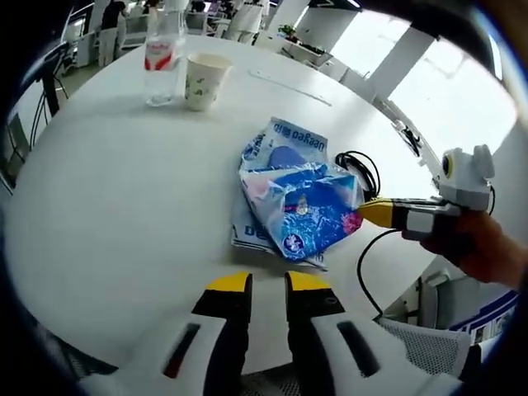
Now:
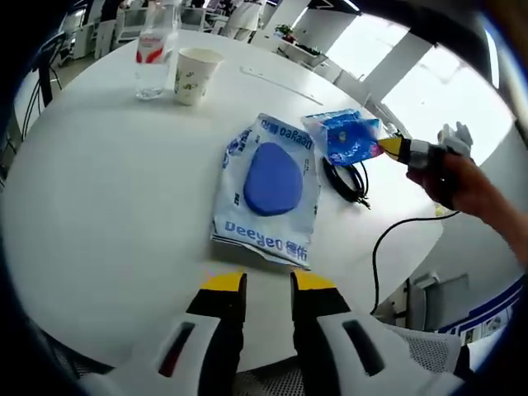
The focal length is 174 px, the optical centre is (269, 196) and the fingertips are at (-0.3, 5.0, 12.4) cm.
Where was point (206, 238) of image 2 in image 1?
[226, 243]
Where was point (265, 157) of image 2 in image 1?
[279, 161]
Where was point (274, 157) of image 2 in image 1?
[288, 161]
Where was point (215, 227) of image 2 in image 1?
[236, 232]
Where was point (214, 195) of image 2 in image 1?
[231, 201]
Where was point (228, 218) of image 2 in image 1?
[247, 222]
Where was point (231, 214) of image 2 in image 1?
[250, 218]
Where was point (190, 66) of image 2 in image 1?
[199, 72]
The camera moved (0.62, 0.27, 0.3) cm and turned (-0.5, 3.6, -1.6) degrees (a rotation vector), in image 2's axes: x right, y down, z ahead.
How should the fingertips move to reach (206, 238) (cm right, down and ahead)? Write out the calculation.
Match in image 1: (226, 243)
Lens distortion: small
Corrected for the turn = (226, 243) rotated by (0.5, -3.6, 1.6) degrees = (213, 241)
Disparity in x = 213 - 206 = 7 px, too small to triangulate
Estimated depth: about 14.6 cm
Right of the camera: about -5.6 cm
Down from the camera: about 3.8 cm
Offset = (right, down, depth) - fingertips = (-5.6, 3.8, 14.6) - (-0.3, 5.0, 12.4) = (-5.3, -1.2, 2.2) cm
Between the fingers? no
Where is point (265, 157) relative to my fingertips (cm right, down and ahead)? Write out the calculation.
Match in image 1: (279, 161)
Lens distortion: small
Corrected for the turn = (279, 161) rotated by (0.5, -3.6, 1.6) degrees = (269, 160)
Disparity in x = 269 - 265 = 4 px, too small to triangulate
Estimated depth: about 22.0 cm
Right of the camera = (x - centre x) * depth / focal length = (265 - 269) * 22.0 / 174 = -0.5 cm
Down from the camera = (y - centre y) * depth / focal length = (157 - 196) * 22.0 / 174 = -4.9 cm
Offset = (right, down, depth) - fingertips = (-0.5, -4.9, 22.0) - (-0.3, 5.0, 12.4) = (-0.2, -9.9, 9.6) cm
Between the fingers? no
